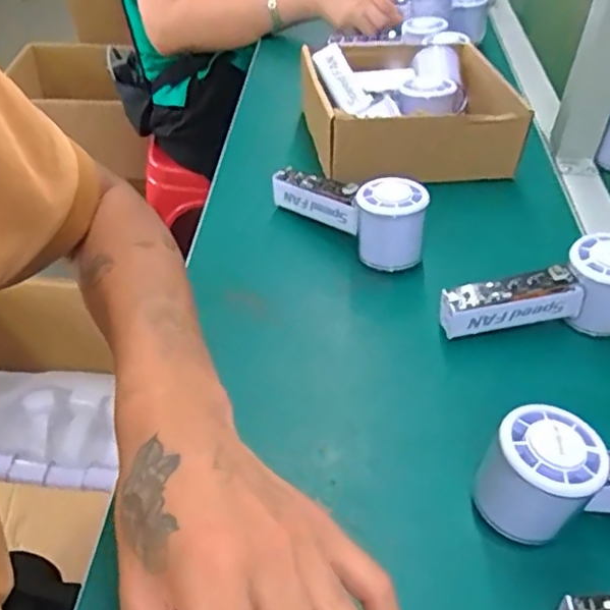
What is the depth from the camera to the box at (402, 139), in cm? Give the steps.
Edges: (302, 113), (533, 113)
Real size parallel to the image plane ≈ 23.9 cm
Size in the image = 533 − 302 = 231 px
Focal length ≈ 640 px
Depth = focal length × real size ÷ size in the image = 640 × 23.9 ÷ 231 = 66.2 cm
